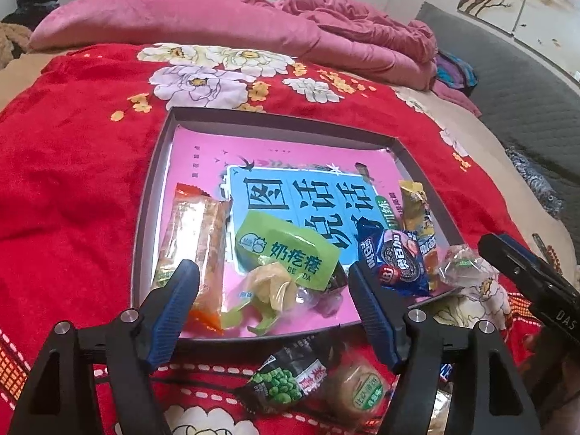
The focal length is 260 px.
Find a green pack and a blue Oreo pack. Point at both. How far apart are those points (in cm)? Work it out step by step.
Green pack: pixel (266, 239), depth ≈ 18.1 cm
Blue Oreo pack: pixel (390, 252), depth ≈ 19.5 cm
Difference in the image plane ≈ 10.4 cm
Depth difference = 19.5 − 18.1 = 1.4 cm
Total distance = √(difference in the image plane² + depth difference²) = √(10.4² + 1.4²) = 10.5 cm
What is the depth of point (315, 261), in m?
0.17
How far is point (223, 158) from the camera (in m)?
0.25
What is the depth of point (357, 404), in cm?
11.2
